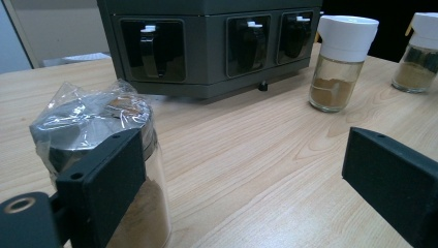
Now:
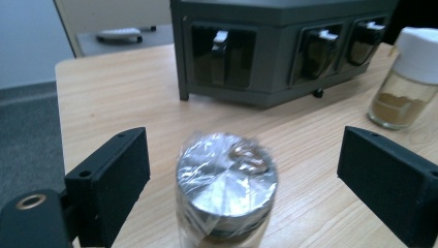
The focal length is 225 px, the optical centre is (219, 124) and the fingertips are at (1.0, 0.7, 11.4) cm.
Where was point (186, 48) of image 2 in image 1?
[119, 44]
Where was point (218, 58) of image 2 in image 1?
[147, 50]
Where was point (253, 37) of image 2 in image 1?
[181, 29]
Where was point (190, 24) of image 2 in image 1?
[119, 19]
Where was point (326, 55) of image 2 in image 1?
[258, 45]
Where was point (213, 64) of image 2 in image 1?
[143, 57]
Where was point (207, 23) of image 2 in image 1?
[135, 17]
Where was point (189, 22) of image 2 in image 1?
[118, 16]
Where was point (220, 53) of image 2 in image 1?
[148, 44]
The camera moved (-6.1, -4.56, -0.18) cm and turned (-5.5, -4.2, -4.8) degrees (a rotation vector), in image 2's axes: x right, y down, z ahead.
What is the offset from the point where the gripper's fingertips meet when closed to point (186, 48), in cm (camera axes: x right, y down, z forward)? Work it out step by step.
Match in image 1: (119, 44)
Lens distortion: small
With the camera's turn undone = (119, 44) rotated by (5.5, 4.2, 4.8) degrees = (142, 14)
Parallax in x = 142 − 186 = -44 px
Pixels from centre = 142 − 219 = -77 px
Depth = (focal length × move right − pixels from centre × move ahead) / parallax = (225 × (-6.1) − (-77) × (-0.18)) / (-44) = (-1372.5 − 13.86) / (-44) = -1386.36 / (-44) = 31.5 cm
Right of the camera = (x − centre x) × depth / focal length = (186 − 219) × 31.5 / 225 = -4.6 cm
Down from the camera = (y − centre y) × depth / focal length = (48 − 124) × 31.5 / 225 = -10.6 cm
From the fingertips = (right, down, depth) − fingertips = (-4.6, -10.6, 31.5) − (1.0, 0.7, 11.4) = (-5.6, -11.3, 20.1) cm
Between the fingers? no
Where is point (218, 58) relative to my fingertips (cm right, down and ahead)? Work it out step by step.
Match in image 1: (147, 50)
Lens distortion: small
With the camera's turn undone = (147, 50) rotated by (5.5, 4.2, 4.8) degrees = (170, 22)
Parallax in x = 170 − 218 = -48 px
Pixels from centre = 170 − 219 = -49 px
Depth = (focal length × move right − pixels from centre × move ahead) / parallax = (225 × (-6.1) − (-49) × (-0.18)) / (-48) = (-1372.5 − 8.82) / (-48) = -1381.32 / (-48) = 28.8 cm
Right of the camera = (x − centre x) × depth / focal length = (218 − 219) × 28.8 / 225 = -0.1 cm
Down from the camera = (y − centre y) × depth / focal length = (58 − 124) × 28.8 / 225 = -8.4 cm
From the fingertips = (right, down, depth) − fingertips = (-0.1, -8.4, 28.8) − (1.0, 0.7, 11.4) = (-1.1, -9.1, 17.4) cm
Between the fingers? no
